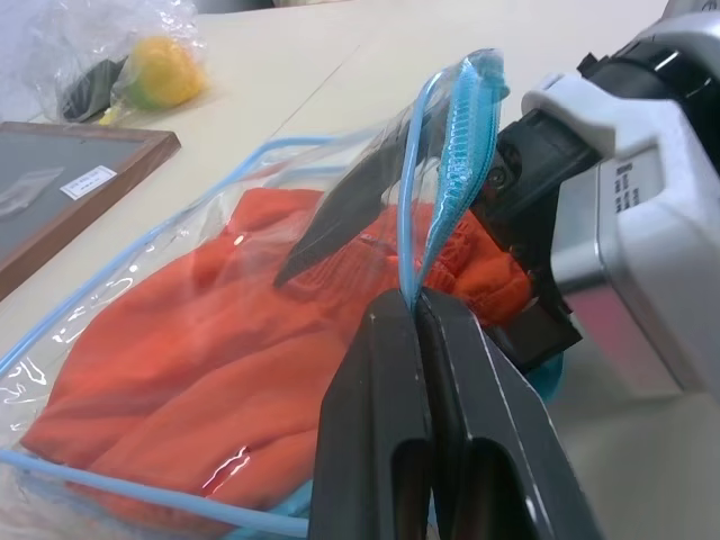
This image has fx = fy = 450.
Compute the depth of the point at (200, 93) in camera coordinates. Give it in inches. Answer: approximately 20.1 inches
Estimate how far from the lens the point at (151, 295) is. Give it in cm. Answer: approximately 18.9 centimetres
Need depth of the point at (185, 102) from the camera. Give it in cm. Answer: approximately 50.2 centimetres
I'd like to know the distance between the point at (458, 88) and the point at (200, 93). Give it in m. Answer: approximately 0.484 metres
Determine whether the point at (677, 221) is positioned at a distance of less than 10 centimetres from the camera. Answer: yep
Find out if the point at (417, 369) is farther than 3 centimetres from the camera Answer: yep
